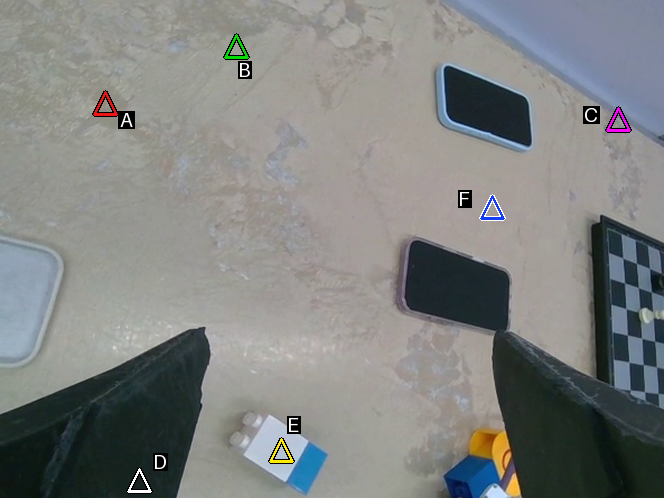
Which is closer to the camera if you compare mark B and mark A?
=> mark A
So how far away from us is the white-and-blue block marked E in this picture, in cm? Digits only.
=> 33.9
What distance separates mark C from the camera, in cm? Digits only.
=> 73.9
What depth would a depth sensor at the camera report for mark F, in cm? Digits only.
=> 54.4
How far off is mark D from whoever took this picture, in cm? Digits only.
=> 10.6
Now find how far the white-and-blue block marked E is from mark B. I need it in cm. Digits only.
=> 32.9
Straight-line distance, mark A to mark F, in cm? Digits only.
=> 39.6
